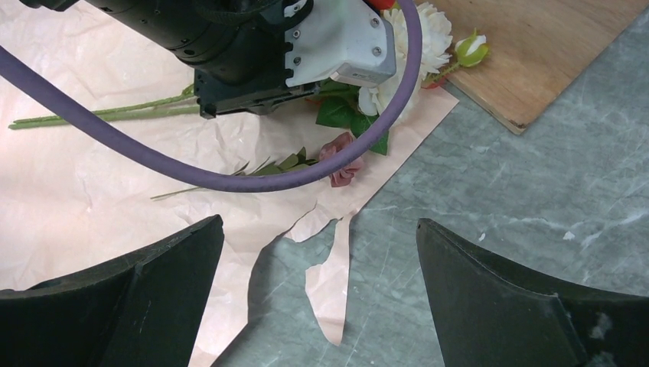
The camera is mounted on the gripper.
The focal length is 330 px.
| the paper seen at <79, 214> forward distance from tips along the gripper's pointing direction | 12.4 cm |
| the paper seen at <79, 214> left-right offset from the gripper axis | 27.2 cm to the left |
